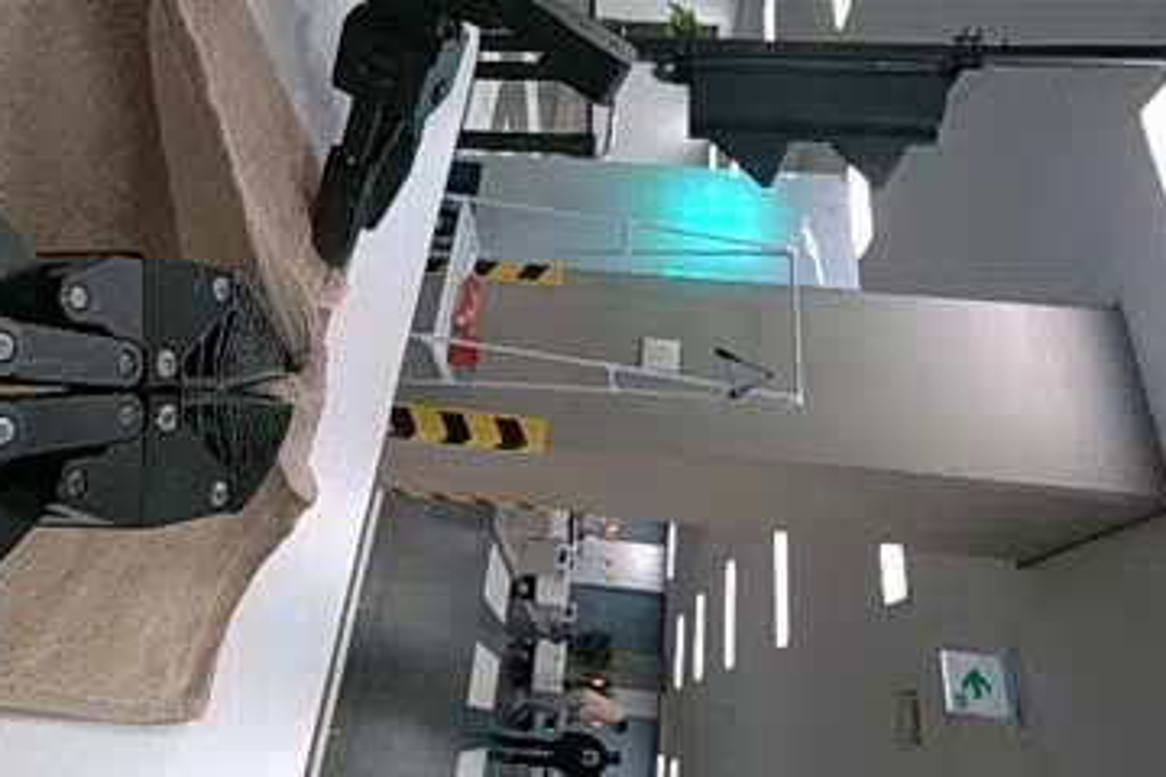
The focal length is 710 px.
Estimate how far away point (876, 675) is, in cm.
407.1
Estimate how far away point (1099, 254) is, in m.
2.481
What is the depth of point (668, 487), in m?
2.542
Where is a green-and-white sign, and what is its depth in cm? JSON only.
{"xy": [976, 671], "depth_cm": 272.8}
